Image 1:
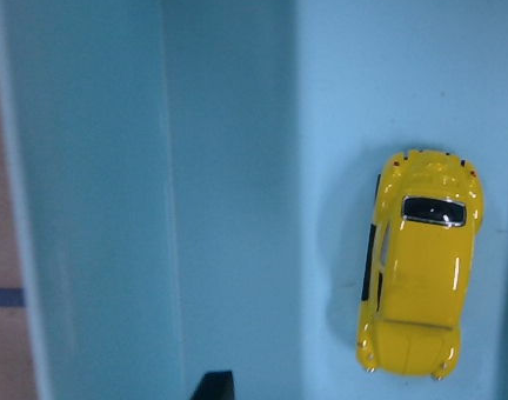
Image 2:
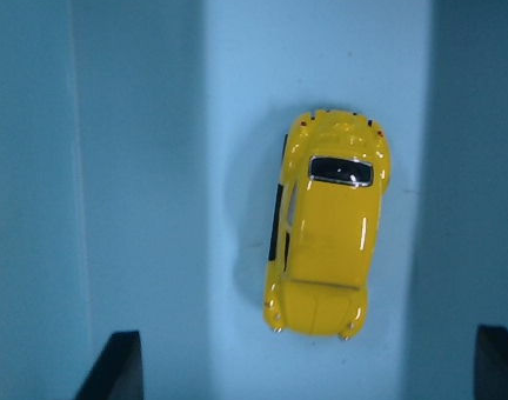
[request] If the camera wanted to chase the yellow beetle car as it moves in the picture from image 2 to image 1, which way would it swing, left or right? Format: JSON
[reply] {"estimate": "right"}
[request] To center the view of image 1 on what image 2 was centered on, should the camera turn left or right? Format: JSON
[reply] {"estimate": "right"}
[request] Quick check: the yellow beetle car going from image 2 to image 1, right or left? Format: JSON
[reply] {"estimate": "right"}
